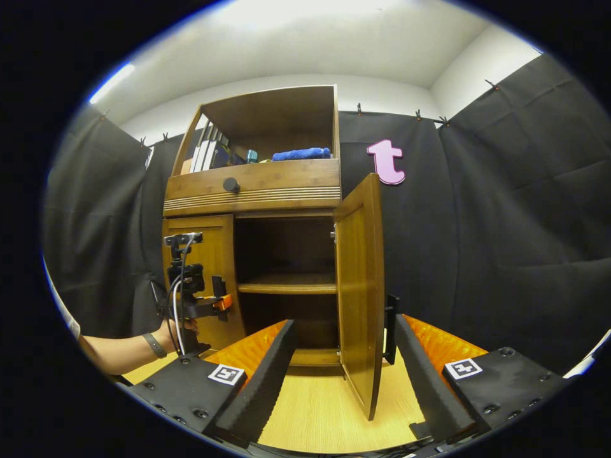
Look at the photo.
Input: The cabinet at (x=252, y=191) — depth?
Output: 21.0 inches
Input: How far into the scene is the surface at (x=423, y=278), counting from the camera?
Output: 33.5 inches
Input: What is the depth value of the surface at (x=346, y=215)?
Output: 14.9 inches
Input: Distance between the cabinet at (x=252, y=191) and the blue cloth at (x=300, y=154) please
Output: 7.4 inches
Input: Which of the surface at (x=290, y=83) and the surface at (x=268, y=124) is at the front, depth-wise?
Output: The surface at (x=268, y=124)
